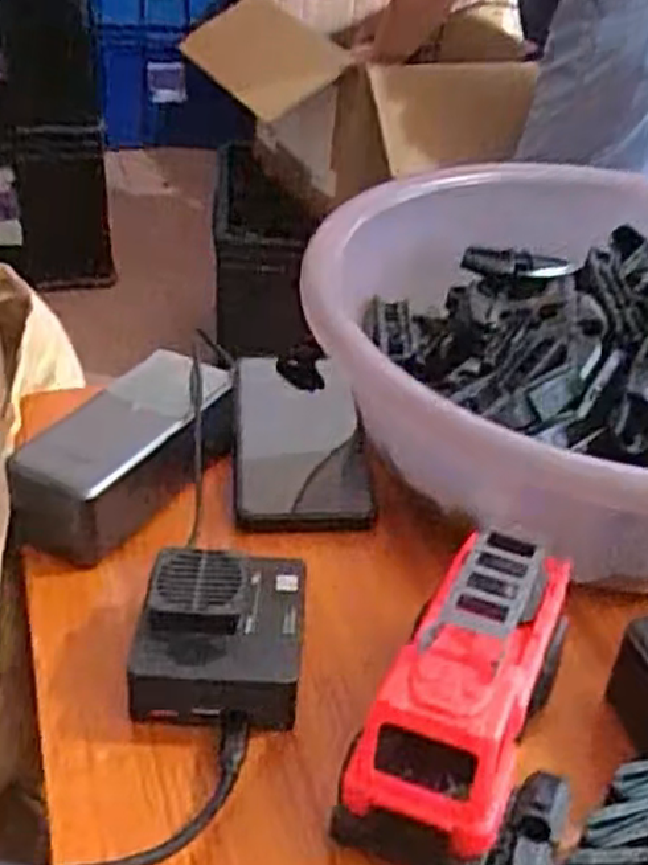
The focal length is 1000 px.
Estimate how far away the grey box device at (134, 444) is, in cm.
52.1
